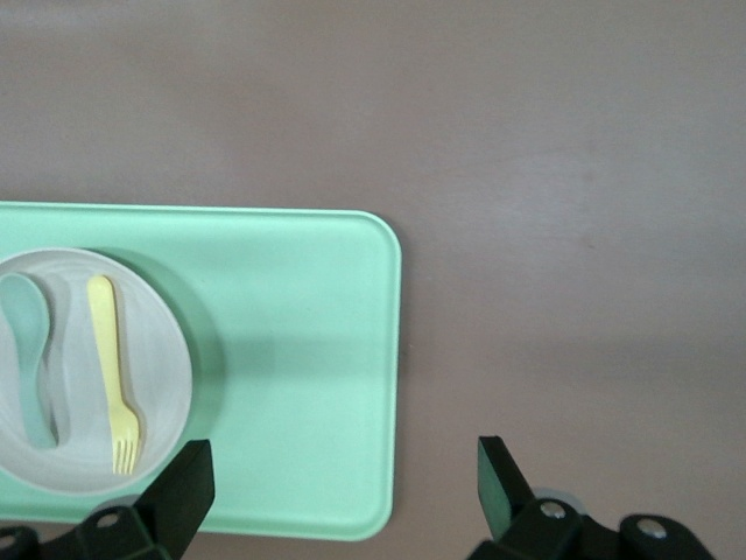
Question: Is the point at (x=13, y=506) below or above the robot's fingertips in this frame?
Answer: below

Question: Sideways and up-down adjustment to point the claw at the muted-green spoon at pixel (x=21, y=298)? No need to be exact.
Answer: left by 26 cm, then up by 3 cm

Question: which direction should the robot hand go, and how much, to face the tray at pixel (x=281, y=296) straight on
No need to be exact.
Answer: left by 6 cm, then up by 3 cm

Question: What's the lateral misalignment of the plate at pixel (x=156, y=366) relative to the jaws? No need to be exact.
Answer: left by 16 cm

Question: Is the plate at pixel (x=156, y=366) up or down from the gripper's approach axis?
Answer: down

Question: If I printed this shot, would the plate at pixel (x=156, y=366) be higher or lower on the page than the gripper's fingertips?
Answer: higher

